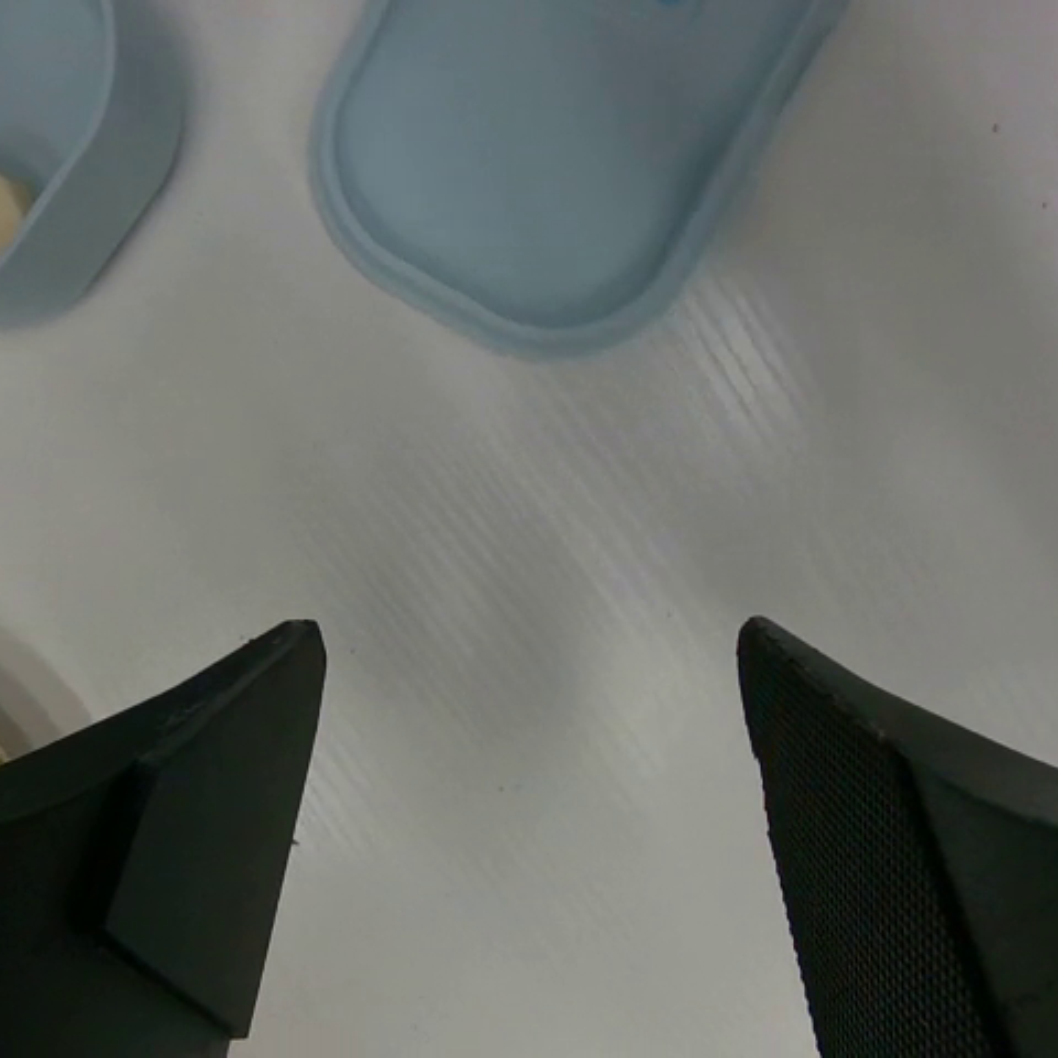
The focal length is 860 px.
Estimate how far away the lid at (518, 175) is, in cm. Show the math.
Actual size ≈ 10.9 cm
Edges: (316, 175), (748, 175)
Size in pixels = 748 − 316 = 432 px
Depth = focal length × actual size ÷ size in pixels = 860 × 10.9 ÷ 432 = 21.7 cm
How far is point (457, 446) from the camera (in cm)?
22.7
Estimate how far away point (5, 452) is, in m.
0.232
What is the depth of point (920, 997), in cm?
7.9
